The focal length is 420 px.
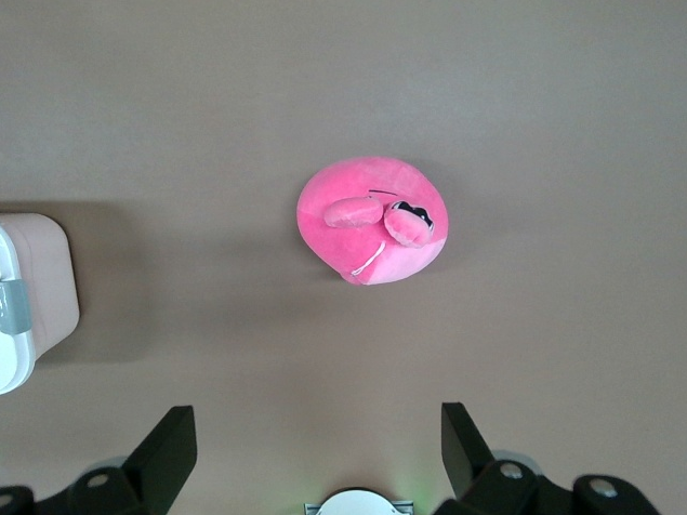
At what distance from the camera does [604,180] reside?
580 millimetres

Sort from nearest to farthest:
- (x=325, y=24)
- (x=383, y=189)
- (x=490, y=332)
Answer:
(x=383, y=189) → (x=325, y=24) → (x=490, y=332)

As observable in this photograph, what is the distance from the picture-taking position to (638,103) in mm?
557

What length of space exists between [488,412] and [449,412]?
0.57 metres

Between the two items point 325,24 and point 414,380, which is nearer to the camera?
point 325,24

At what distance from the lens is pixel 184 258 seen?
63.2 cm

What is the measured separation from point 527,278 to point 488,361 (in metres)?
0.14

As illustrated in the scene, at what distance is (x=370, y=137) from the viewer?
1.909 feet

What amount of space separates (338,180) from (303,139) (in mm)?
129

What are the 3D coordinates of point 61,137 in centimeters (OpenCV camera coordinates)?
(-40.5, -17.2, 59.9)

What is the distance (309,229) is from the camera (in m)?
0.51

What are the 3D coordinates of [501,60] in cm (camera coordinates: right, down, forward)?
(21.0, -26.3, 55.3)

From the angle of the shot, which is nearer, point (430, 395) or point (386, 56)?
point (386, 56)

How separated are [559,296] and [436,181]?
0.26 m

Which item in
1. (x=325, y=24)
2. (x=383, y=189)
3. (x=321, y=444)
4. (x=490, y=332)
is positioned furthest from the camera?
(x=321, y=444)

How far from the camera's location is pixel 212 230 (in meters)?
0.62

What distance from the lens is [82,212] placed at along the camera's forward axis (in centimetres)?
62.2

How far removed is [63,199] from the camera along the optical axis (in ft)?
2.03

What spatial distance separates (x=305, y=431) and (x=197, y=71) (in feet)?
1.87

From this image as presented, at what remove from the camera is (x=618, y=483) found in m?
0.10

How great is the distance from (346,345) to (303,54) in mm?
424

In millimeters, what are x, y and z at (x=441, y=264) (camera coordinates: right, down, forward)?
(145, 10, 617)

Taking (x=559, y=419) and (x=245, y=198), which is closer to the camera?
(x=245, y=198)
